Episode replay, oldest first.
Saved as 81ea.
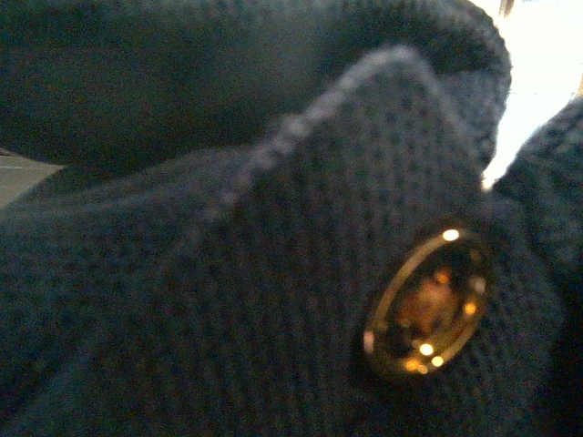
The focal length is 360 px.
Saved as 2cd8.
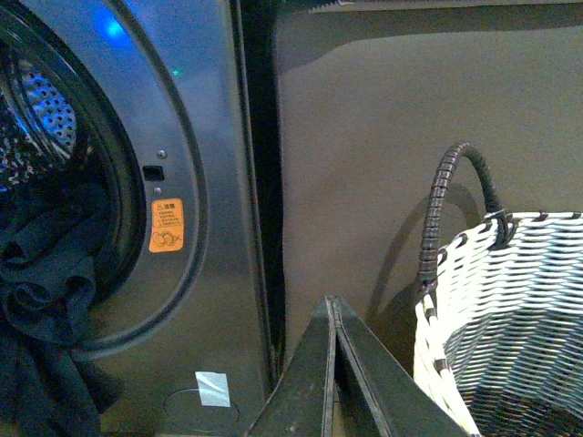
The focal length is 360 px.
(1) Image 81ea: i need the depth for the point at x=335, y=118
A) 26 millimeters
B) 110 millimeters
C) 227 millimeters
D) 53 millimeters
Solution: D)
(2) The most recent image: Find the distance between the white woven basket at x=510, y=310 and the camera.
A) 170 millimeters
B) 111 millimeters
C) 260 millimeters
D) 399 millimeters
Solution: D)
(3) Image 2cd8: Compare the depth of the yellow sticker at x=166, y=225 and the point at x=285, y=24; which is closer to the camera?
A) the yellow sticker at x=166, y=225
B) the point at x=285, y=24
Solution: B)
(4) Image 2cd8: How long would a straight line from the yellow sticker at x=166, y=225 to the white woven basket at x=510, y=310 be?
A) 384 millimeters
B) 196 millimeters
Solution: A)
